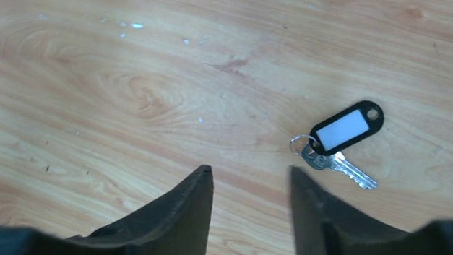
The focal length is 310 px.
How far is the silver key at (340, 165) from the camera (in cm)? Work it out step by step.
Actual span ≈ 4.9 cm
Edges: (303, 150), (373, 179)
Apparent span = √((373 - 303)² + (179 - 150)²) = 76 px
Depth = focal length · actual span / apparent span = 310 · 4.9 / 76 = 20.0 cm
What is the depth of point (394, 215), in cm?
20.3
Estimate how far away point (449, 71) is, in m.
0.177
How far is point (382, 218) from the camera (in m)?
0.205
